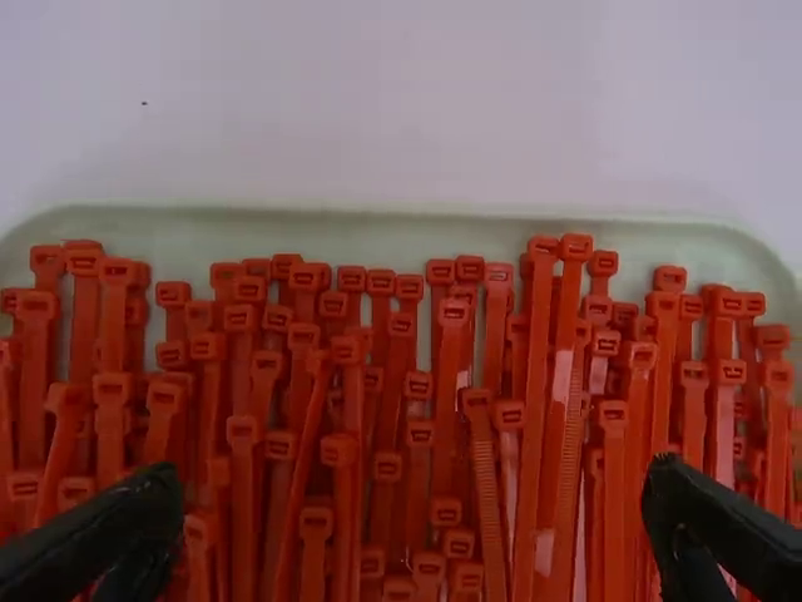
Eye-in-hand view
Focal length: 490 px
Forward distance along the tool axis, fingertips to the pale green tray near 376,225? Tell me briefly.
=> About 0.087 meters.
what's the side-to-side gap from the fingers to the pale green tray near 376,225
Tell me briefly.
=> Around 0.012 meters left.
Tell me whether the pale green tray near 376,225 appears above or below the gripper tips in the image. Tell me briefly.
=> In the image, the pale green tray near 376,225 is above the gripper tips.
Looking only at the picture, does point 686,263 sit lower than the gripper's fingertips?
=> No.
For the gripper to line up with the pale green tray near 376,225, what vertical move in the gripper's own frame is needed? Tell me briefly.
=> About 0.025 meters up.
